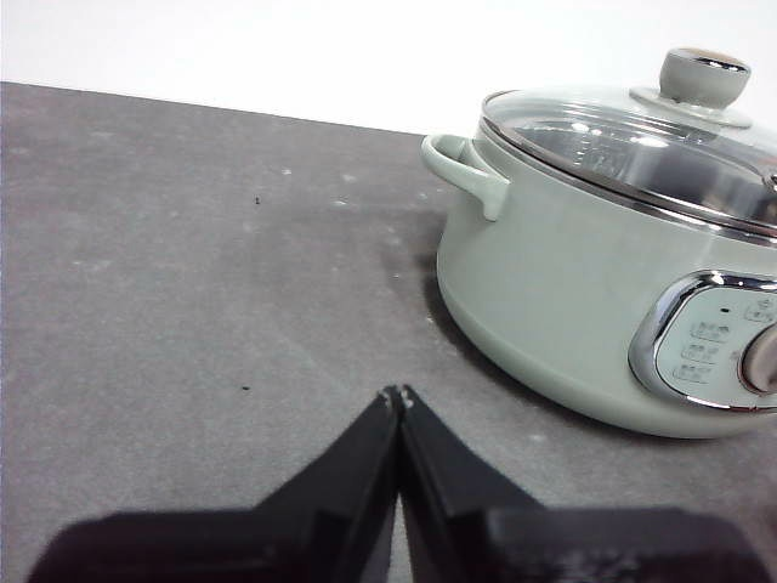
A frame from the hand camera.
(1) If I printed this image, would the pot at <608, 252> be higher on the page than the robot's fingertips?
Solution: Yes.
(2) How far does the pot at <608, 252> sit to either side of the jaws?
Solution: 10.1 centimeters to the right.
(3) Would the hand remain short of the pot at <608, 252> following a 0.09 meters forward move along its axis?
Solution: Yes.
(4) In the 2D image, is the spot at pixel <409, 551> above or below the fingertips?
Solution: Below.
